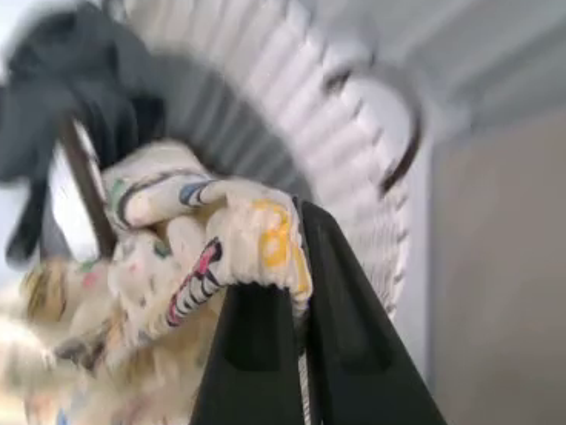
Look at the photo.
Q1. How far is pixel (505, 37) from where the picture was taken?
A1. Somewhere near 123.5 cm.

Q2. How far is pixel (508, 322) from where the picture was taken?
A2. Somewhere near 103.0 cm.

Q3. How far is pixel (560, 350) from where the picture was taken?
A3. Somewhere near 93.8 cm.

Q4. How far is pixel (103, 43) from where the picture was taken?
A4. Somewhere near 35.2 cm.

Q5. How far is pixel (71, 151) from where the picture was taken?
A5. Somewhere near 34.2 cm.

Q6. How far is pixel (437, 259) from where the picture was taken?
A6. Somewhere near 121.2 cm.

